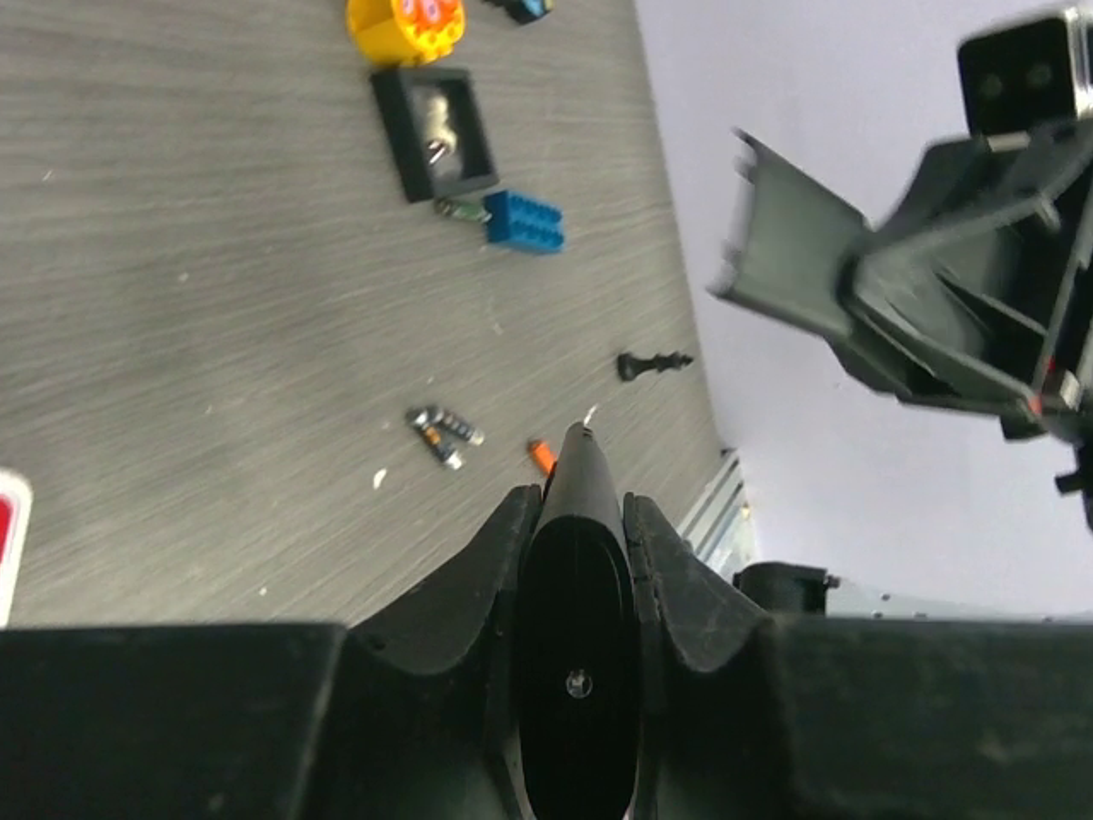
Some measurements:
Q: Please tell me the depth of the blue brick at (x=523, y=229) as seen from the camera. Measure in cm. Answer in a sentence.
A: Along the camera's viewing axis, the blue brick at (x=523, y=229) is 47.4 cm out.
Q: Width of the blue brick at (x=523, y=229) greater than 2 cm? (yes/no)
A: yes
